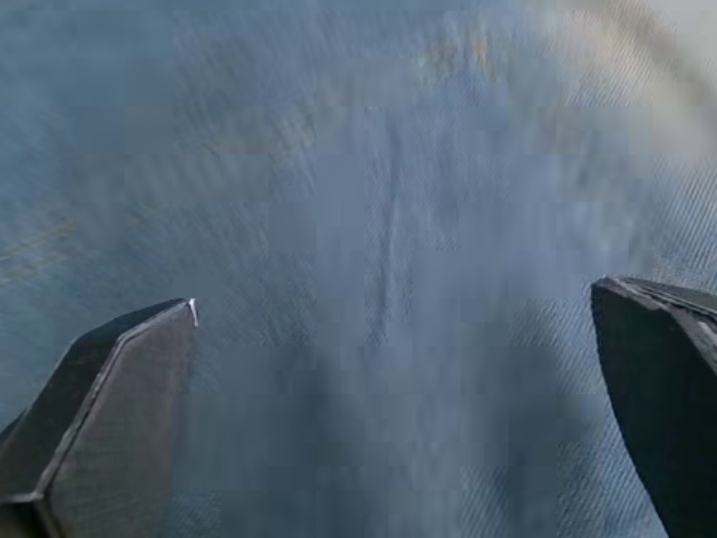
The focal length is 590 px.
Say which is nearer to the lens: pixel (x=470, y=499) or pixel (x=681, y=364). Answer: pixel (x=681, y=364)
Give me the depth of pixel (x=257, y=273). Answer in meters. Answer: 0.136
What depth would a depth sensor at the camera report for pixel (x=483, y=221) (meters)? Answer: 0.139
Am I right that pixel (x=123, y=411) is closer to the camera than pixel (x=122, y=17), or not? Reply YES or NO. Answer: YES
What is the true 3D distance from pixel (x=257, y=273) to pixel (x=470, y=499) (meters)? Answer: 0.068
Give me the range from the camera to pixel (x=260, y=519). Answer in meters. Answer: 0.112
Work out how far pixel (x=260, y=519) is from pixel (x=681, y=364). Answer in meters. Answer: 0.081
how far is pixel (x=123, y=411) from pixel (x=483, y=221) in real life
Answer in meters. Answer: 0.094
